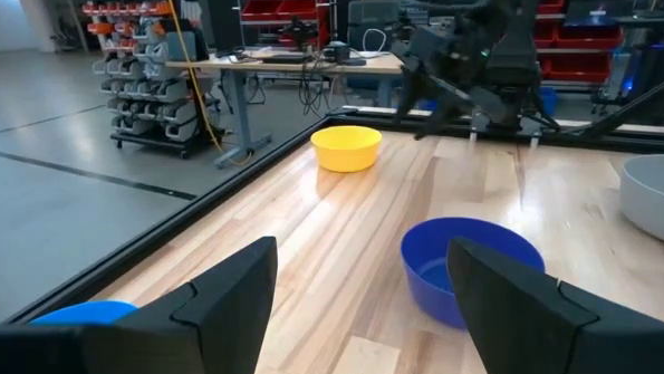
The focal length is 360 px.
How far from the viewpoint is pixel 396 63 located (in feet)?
7.528

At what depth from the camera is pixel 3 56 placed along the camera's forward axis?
5.244 meters

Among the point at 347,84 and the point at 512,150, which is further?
the point at 347,84

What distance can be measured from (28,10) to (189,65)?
4658 millimetres

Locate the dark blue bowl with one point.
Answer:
(427,284)

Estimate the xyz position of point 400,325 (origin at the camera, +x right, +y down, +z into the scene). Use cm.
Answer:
(5.8, 11.7, 30.4)

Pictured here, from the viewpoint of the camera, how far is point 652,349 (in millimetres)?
46

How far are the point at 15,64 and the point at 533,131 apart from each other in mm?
7121

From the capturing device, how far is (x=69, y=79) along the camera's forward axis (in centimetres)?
515.9

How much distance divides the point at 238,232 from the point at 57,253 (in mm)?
1805

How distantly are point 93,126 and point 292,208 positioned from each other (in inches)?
156.63

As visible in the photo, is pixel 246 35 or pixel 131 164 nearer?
pixel 131 164

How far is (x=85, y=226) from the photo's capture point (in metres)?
1.965

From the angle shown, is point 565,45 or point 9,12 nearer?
point 565,45

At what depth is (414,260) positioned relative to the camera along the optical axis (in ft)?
1.165

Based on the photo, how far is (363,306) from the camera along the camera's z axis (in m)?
0.325

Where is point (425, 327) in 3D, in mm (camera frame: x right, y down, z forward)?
(79, 118, 301)

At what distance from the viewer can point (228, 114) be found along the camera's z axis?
144.99 inches
